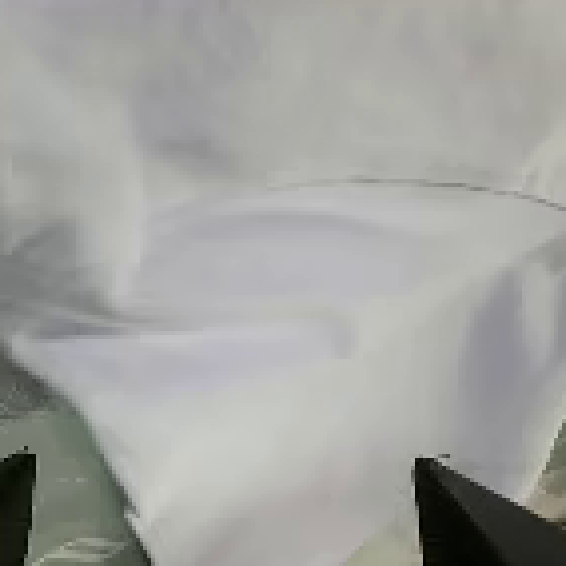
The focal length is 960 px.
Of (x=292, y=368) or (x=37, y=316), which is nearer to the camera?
(x=37, y=316)

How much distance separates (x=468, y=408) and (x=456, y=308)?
67 mm

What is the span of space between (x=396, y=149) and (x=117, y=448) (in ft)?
0.29

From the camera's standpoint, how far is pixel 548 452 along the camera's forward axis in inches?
15.90

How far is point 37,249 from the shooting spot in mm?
159

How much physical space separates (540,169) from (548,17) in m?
0.05

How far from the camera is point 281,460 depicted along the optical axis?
0.861 ft

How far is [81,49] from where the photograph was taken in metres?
0.14

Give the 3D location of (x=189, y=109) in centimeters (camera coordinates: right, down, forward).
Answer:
(-1.6, -2.9, 16.3)

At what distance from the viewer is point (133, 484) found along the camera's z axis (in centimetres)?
21.8

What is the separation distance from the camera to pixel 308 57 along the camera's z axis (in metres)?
0.18

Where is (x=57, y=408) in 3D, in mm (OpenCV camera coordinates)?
(-45, 25, 187)

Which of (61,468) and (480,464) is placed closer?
(61,468)

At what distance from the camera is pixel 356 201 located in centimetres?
21.4

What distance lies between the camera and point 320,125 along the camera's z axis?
19.0cm

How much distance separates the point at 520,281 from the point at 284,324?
10.4cm

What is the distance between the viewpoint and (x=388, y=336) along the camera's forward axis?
0.26 metres

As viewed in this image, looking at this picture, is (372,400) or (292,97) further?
(372,400)

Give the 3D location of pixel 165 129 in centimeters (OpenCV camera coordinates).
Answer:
(-2.0, -2.6, 16.2)

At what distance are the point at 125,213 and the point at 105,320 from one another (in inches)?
0.96

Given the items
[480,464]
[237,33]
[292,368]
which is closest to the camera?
[237,33]

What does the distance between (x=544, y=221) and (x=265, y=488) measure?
112mm

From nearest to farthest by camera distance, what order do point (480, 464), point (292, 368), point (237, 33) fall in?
point (237, 33) → point (292, 368) → point (480, 464)
